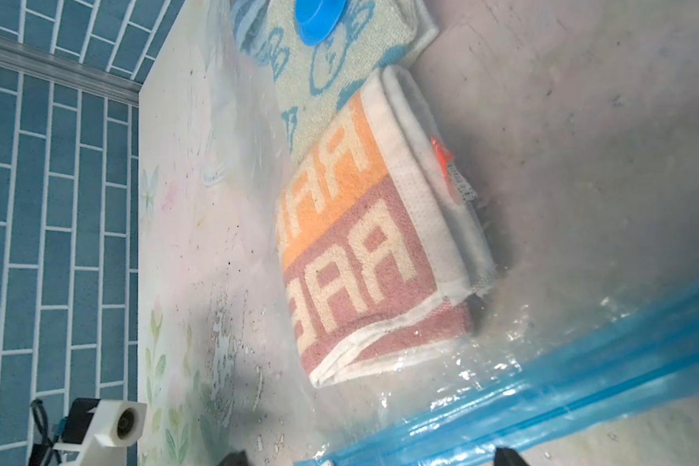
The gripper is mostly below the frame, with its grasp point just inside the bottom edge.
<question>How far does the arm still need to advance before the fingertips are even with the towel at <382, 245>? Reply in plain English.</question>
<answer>The forward distance from the fingertips along the tool axis to the towel at <382, 245> is 4.4 inches.</answer>
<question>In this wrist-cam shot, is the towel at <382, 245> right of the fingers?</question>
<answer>Yes.</answer>
